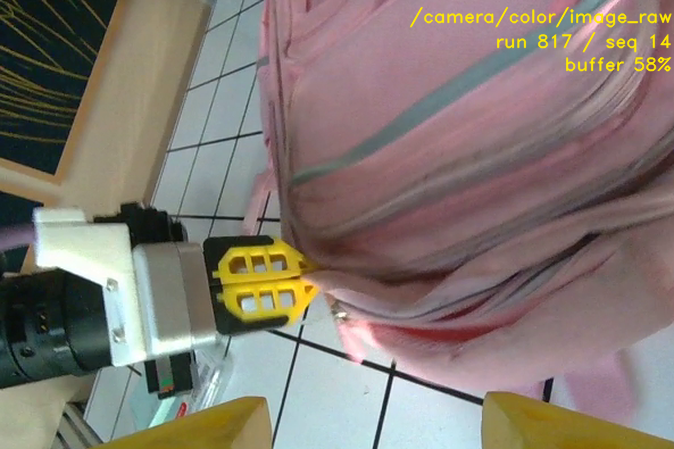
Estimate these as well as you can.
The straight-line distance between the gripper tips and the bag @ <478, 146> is 6.3 in.
